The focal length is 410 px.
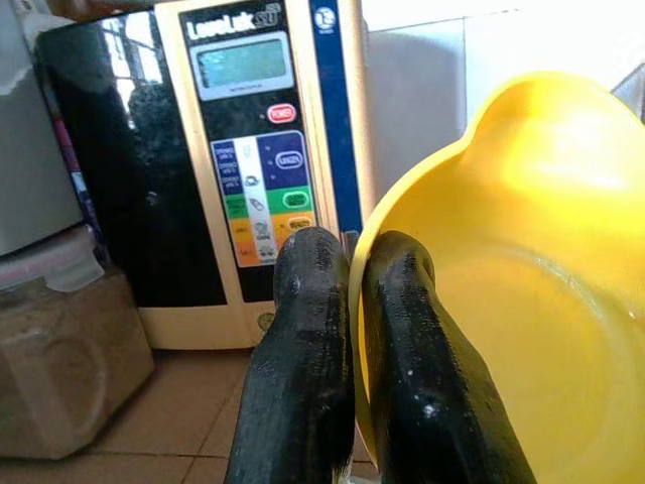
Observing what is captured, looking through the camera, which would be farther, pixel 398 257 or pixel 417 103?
pixel 417 103

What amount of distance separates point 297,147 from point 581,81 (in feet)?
0.65

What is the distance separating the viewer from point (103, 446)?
290 millimetres

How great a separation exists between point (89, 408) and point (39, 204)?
0.491ft

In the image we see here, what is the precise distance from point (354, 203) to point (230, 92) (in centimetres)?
11.8

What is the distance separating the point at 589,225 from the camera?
0.14m

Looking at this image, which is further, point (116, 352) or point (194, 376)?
point (194, 376)

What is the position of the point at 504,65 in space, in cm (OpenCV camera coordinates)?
(18.3, -18.2, 41.6)

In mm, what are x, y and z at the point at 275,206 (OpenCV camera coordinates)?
(-39, -27, 306)

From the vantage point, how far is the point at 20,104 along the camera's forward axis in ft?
0.93

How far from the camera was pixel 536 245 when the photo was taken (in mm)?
148

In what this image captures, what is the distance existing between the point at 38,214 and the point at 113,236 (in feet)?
0.18

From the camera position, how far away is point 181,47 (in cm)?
27.7

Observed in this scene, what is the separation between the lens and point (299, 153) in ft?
0.96

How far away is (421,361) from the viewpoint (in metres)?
0.06

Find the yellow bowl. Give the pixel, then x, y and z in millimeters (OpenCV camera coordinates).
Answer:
(524,304), at (72, 23, 147)

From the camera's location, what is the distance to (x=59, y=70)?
0.30 metres

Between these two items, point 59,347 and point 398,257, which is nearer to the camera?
point 398,257
